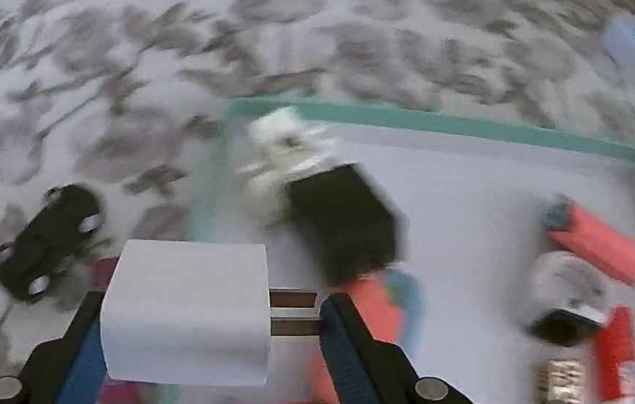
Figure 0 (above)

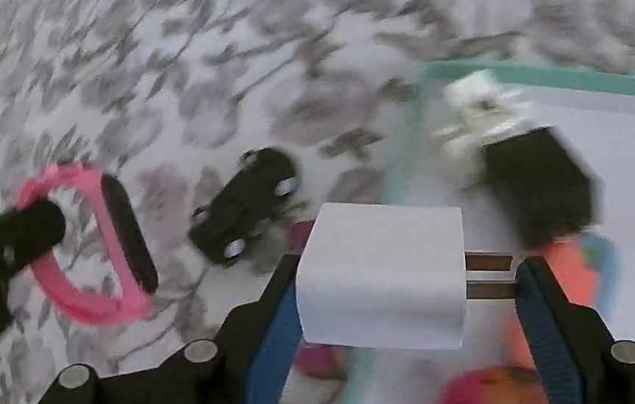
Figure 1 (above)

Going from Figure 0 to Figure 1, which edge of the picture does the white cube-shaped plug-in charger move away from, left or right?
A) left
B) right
A

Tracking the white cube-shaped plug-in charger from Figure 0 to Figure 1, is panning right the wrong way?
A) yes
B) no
B

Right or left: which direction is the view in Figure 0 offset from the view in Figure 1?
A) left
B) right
B

